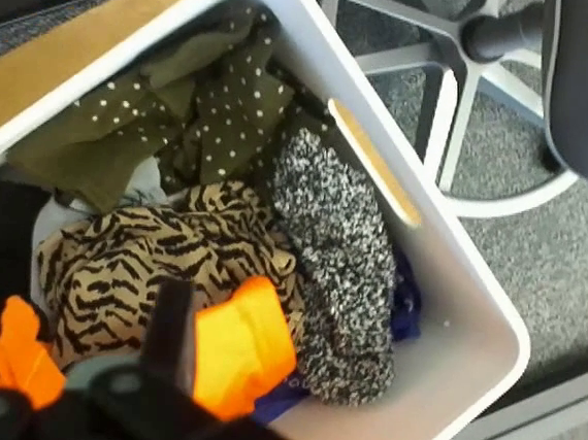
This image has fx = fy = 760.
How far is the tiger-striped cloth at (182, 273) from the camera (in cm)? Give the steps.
Real span ~ 16.0 cm
Edges: (46, 296), (294, 255)
Span in the image = sqrt((294 - 46)**2 + (296 - 255)**2) = 251 px
Distance = focal length * real span / span in the image = 760 * 16.0 / 251 = 48.4 cm
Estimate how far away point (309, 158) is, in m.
0.452
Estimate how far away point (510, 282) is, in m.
1.450
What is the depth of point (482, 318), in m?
0.478
